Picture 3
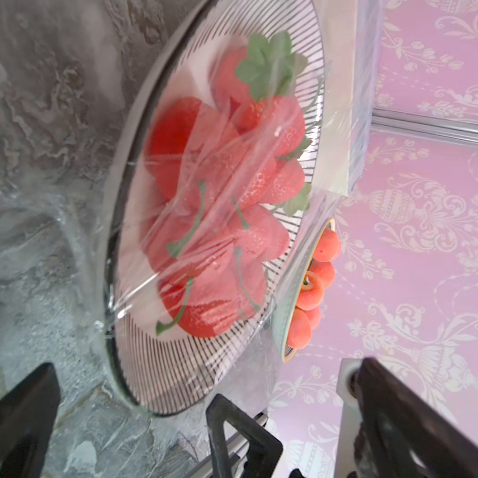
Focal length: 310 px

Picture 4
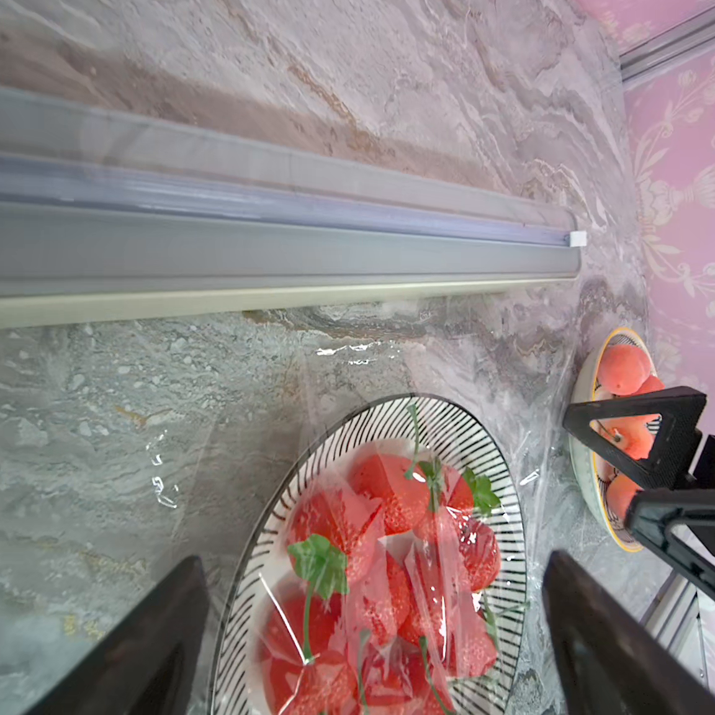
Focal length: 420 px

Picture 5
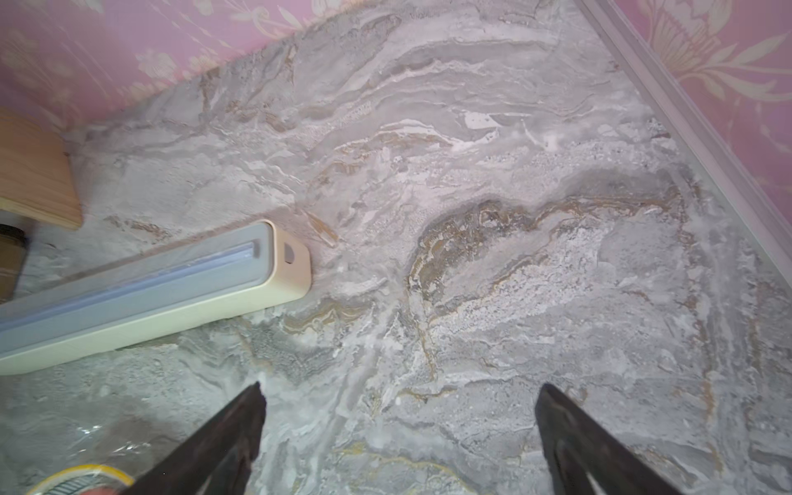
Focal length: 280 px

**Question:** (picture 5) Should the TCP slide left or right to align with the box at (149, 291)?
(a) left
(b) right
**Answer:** (a) left

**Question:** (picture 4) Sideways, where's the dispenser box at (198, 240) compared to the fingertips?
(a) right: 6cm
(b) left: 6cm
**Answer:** (b) left: 6cm

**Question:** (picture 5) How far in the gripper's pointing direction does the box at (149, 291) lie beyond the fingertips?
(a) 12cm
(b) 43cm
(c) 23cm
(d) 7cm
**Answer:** (a) 12cm

